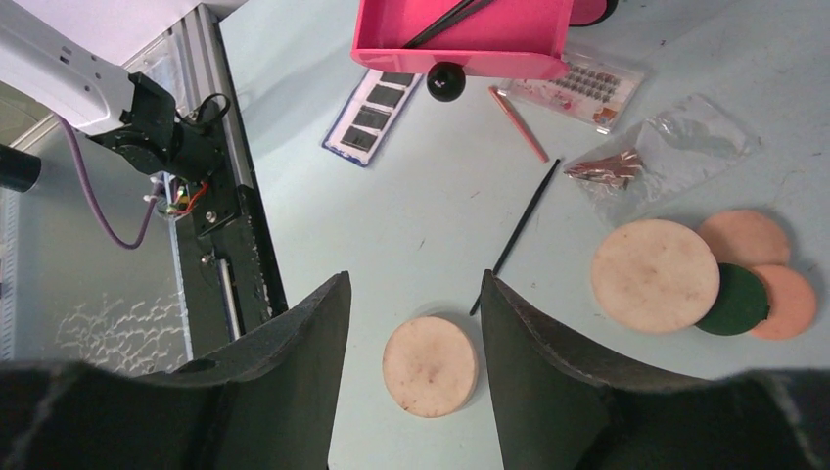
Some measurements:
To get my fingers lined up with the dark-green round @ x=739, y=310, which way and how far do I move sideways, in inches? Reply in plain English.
Compared with the fingertips, the dark-green round @ x=739, y=310 sits off to the side by 9.0 inches right.
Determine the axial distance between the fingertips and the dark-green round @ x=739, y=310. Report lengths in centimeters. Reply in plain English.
The forward distance from the fingertips along the gripper's pointing direction to the dark-green round @ x=739, y=310 is 6.2 centimeters.
